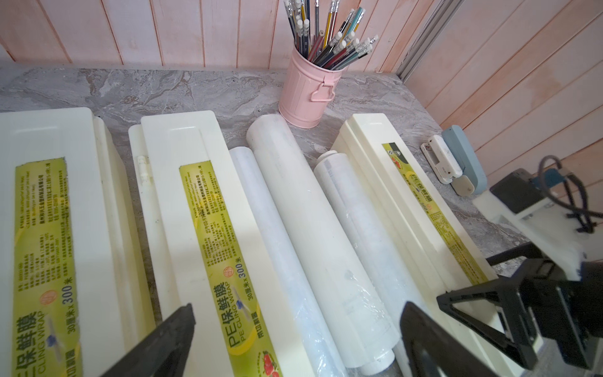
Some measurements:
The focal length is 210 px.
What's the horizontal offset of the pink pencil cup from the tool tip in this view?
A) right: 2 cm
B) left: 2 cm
A

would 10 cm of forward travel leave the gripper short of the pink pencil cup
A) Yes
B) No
A

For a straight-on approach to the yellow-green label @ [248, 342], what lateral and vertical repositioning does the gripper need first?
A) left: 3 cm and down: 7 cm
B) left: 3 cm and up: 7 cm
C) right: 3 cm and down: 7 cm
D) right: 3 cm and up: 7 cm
A

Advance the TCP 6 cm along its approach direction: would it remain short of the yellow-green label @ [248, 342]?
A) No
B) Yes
A

